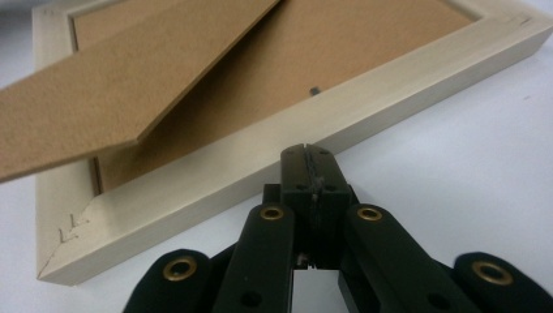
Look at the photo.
Between point x=161, y=183 and point x=470, y=20, the one that lies farther from the camera is point x=470, y=20.
Between point x=208, y=183 and point x=432, y=34, the one that lies farther from the camera is point x=432, y=34.
Between point x=488, y=134 and point x=295, y=84, the one that lies farther from the camera is point x=295, y=84.
The picture puts point x=213, y=166 at a depth of 10.7cm.
The actual distance between point x=488, y=134 and point x=161, y=183 is close to 14.5cm.
A straight line from point x=213, y=166 to point x=208, y=183 would be 0.8cm long.
